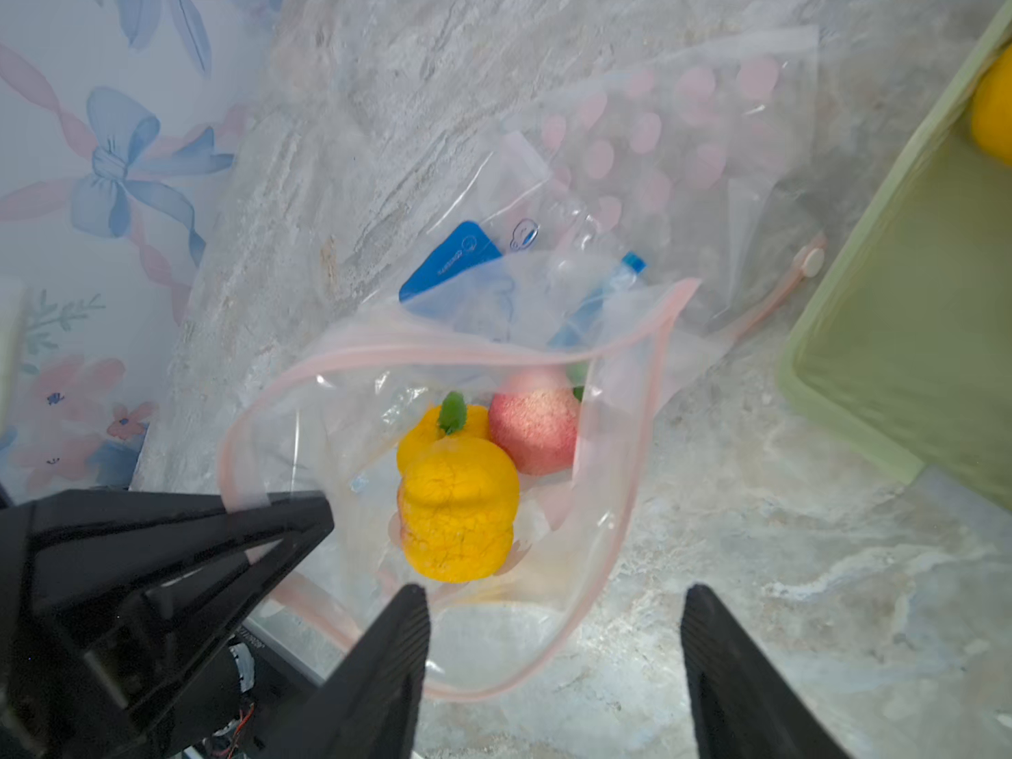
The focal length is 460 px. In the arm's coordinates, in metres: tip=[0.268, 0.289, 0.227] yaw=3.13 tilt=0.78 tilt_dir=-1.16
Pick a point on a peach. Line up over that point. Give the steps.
Peach: at (535, 427)
Spot straight below the gripper: (689, 514)
Error right in the picture: about -0.073 m
Error up in the picture: about 0.047 m
Picture right, in the arm's axes = (cos(yaw), sin(yaw)) = (cos(3.13), sin(3.13)) = (-1.000, 0.012)
Picture up, in the arm's axes = (-sin(yaw), cos(yaw)) = (-0.012, -1.000)
Move = error right * picture right + error up * picture up = -0.073 * (-1.000, 0.012) + 0.047 * (-0.012, -1.000) = (0.072, -0.048) m
New position = tip + move = (0.268, 0.289) + (0.072, -0.048) = (0.340, 0.241) m
Distance to move = sqrt(0.072^2 + (-0.048)^2) = 0.087 m
Lined up already (within 0.02 m)? 0.087 >= 0.02, so no
